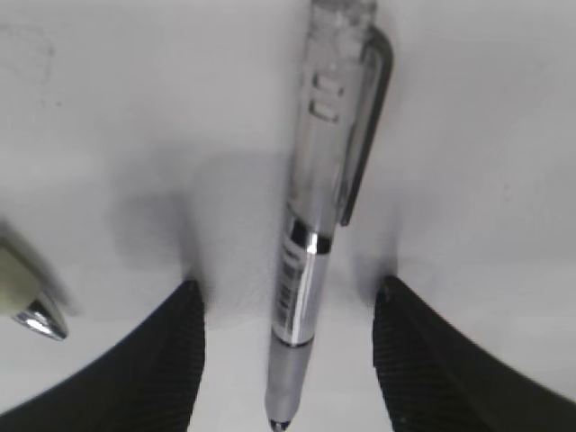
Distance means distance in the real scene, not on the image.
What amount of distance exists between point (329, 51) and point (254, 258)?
57 mm

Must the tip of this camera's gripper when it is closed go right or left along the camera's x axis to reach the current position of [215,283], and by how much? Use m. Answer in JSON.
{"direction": "left", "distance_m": 0.018}

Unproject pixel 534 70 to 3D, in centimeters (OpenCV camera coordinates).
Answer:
(4.6, -2.4, 8.3)

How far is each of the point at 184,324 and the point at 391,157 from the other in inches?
2.30

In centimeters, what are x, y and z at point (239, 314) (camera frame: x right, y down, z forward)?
(-1.4, 3.2, 12.4)

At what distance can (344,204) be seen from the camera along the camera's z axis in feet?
0.308

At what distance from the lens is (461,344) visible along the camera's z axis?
0.084 meters

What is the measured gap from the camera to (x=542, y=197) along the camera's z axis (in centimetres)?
10.1

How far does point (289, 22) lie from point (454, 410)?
69 mm

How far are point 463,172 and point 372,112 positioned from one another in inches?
1.13

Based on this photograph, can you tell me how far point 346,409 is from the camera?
0.157 meters

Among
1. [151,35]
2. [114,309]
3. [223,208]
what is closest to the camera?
[151,35]

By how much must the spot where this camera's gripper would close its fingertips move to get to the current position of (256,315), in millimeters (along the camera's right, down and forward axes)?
(-8, 7, 3)

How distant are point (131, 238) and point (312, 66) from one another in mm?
61

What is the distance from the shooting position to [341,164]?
0.279 ft

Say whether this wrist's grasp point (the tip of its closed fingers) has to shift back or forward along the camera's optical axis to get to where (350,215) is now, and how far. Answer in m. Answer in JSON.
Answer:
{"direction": "back", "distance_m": 0.023}

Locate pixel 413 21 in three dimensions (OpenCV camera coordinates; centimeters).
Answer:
(2.1, -3.1, 7.7)

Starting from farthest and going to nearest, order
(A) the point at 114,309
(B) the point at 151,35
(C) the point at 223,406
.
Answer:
(C) the point at 223,406 > (A) the point at 114,309 > (B) the point at 151,35

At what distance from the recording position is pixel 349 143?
0.271 feet

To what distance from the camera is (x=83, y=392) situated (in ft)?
0.228

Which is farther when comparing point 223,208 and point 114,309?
point 114,309

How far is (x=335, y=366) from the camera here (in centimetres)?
14.0

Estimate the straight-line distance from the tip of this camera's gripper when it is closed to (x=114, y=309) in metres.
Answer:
0.047

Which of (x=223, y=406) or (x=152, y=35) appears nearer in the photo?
(x=152, y=35)

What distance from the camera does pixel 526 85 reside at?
8.5 cm

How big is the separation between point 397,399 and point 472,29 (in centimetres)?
7.8

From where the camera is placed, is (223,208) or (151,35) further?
(223,208)
